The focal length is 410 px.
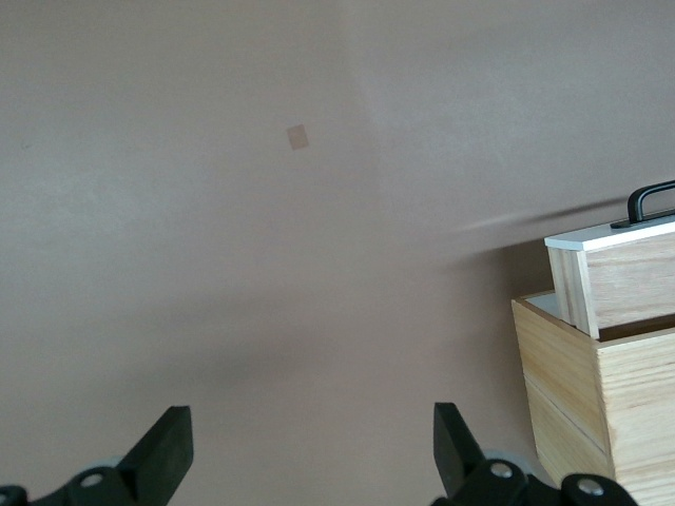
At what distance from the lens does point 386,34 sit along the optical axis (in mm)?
526

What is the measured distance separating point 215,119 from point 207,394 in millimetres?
389

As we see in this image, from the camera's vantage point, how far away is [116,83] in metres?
0.539

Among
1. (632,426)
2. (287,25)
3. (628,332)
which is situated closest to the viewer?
(632,426)

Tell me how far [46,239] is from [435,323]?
1.833 feet

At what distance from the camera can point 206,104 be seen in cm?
54.2

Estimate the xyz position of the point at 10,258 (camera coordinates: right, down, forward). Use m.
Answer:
(-0.468, 0.002, 0.573)

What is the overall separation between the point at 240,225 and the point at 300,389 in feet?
0.822

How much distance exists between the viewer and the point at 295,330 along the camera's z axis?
0.581 m

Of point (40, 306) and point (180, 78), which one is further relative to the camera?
point (40, 306)

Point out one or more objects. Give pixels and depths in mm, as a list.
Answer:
- drawer (617, 276): 443 mm

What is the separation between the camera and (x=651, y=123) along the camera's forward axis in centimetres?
54.0

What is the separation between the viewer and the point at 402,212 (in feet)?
1.832

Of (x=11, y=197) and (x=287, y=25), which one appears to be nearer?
(x=287, y=25)

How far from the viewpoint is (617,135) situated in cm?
54.3

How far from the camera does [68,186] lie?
1.832 feet

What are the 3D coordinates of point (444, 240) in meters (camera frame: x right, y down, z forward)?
(0.143, -0.023, 0.563)

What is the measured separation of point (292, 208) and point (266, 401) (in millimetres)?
283
